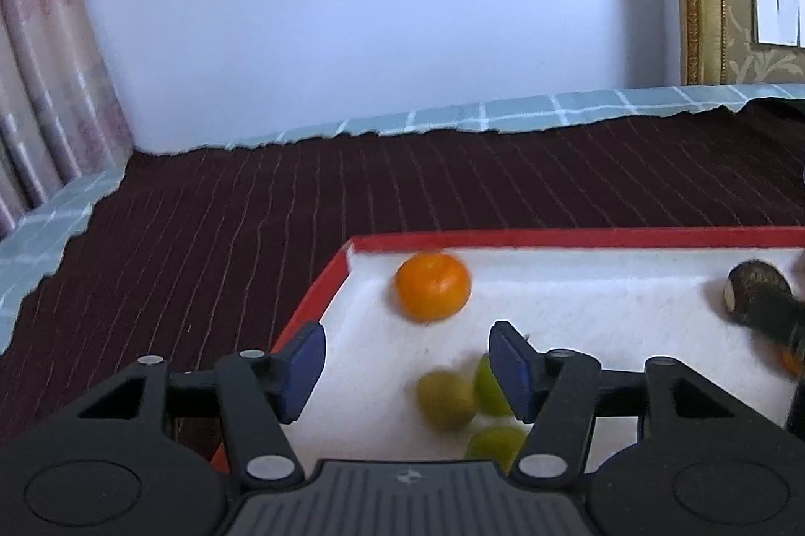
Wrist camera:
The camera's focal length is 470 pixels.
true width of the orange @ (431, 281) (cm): 4.3
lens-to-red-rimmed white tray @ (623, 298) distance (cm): 24.8
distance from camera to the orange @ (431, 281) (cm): 25.5
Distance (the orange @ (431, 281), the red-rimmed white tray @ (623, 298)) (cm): 11.4
